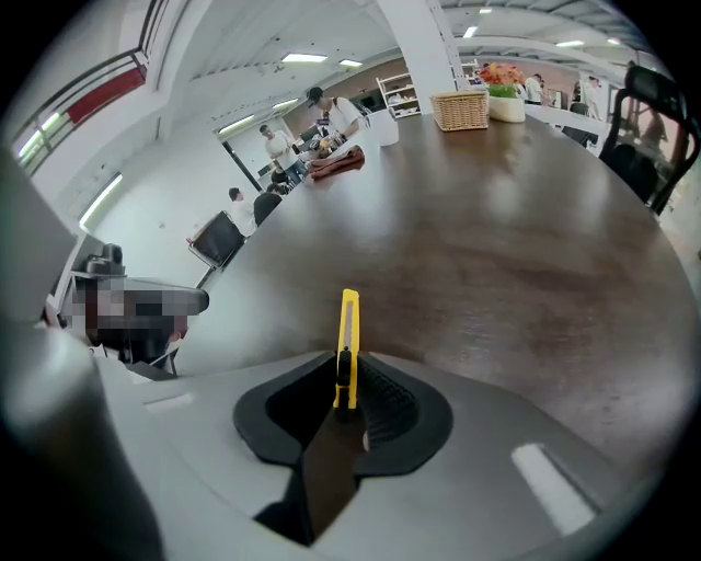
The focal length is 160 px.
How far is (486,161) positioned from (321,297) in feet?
1.019

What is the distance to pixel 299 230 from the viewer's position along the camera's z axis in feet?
0.862

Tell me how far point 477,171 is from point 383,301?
9.06 inches

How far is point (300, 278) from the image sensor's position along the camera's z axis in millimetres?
188

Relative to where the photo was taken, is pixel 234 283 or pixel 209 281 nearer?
pixel 234 283

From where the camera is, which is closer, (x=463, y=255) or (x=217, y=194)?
(x=463, y=255)

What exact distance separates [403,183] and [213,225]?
3.085m

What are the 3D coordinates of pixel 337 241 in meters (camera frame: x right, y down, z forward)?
(-0.016, -0.041, 0.200)

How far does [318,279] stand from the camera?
0.573 ft

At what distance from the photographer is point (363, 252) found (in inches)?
6.72

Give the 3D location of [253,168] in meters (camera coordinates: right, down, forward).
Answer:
(-3.095, -3.389, 4.275)

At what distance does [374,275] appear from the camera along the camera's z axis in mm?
147

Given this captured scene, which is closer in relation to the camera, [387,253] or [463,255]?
[463,255]

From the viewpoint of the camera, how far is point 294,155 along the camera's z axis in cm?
268.6

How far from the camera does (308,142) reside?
11.273 feet

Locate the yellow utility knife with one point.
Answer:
(347, 328)

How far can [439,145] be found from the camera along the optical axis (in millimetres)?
268

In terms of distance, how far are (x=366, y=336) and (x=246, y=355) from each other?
0.136 meters
